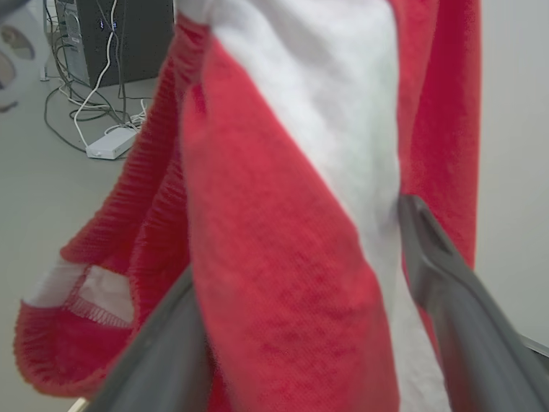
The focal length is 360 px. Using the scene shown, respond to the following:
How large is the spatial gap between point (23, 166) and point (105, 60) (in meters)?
0.640

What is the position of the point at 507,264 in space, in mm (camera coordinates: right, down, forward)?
(393, 102, 545)

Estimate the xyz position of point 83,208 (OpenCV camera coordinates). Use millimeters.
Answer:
(-484, 3, 990)

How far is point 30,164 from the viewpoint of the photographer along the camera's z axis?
45.78 inches

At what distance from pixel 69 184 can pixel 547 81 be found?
3.786ft

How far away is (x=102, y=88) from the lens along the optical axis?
1.652m

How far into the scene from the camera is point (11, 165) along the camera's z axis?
1160 mm

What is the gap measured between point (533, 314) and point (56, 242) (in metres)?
0.994

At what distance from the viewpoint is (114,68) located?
1.602 meters

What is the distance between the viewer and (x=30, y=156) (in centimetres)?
120.7

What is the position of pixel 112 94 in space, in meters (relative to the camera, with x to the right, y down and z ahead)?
(-0.700, -0.490, 1.643)

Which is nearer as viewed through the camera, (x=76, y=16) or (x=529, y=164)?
(x=529, y=164)

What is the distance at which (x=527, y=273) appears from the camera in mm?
528

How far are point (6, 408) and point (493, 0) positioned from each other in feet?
2.960

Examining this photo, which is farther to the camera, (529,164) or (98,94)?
(98,94)

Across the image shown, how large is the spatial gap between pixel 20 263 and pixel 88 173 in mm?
374

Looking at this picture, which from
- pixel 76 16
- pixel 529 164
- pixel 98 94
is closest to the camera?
pixel 529 164

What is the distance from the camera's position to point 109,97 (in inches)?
64.09

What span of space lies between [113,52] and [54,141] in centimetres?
51.3

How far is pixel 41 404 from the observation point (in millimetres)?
583

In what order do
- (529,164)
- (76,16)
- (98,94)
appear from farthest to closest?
(98,94)
(76,16)
(529,164)

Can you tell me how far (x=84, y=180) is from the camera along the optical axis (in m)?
1.100
